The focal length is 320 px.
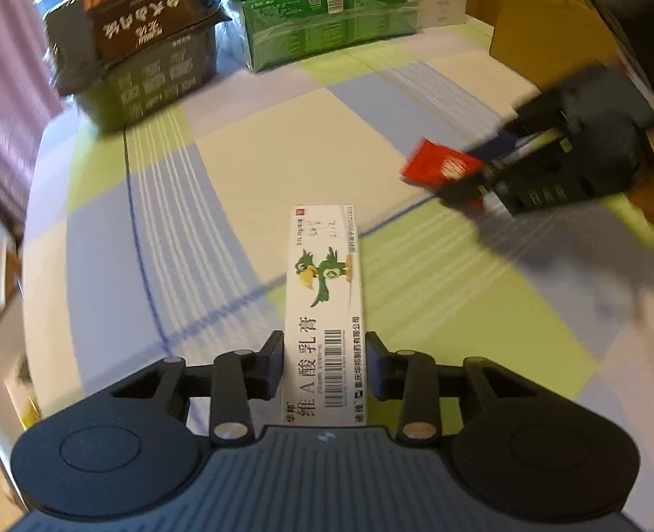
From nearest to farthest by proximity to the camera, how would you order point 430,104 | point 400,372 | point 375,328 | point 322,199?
point 400,372, point 375,328, point 322,199, point 430,104

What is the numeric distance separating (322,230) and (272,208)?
0.061 metres

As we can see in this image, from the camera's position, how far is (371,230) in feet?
0.692

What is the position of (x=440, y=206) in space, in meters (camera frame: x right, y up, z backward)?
(0.082, 0.043, -0.220)

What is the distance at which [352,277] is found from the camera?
16.4 centimetres

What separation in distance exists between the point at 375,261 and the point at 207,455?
16.1 cm

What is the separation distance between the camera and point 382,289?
0.190m

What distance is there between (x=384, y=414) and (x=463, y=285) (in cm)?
9.2

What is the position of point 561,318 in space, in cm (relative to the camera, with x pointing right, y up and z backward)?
(15.5, -3.5, -17.0)

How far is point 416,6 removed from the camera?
33.8 centimetres

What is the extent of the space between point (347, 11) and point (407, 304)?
1.168 ft

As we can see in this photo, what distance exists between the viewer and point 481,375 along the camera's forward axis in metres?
0.082

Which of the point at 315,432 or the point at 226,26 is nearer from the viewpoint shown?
the point at 315,432

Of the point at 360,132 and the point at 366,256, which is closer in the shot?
the point at 366,256

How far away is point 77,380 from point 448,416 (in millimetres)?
231

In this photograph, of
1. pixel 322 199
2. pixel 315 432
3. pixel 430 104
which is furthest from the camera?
pixel 430 104

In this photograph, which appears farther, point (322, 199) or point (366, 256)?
point (322, 199)

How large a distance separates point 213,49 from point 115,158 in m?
0.168

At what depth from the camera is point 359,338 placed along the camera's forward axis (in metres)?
0.146

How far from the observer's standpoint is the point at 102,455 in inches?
1.70

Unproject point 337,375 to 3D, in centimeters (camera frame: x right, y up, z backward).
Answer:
(0.4, -4.8, -13.7)

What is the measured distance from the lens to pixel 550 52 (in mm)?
265

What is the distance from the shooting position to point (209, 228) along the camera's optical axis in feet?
0.708
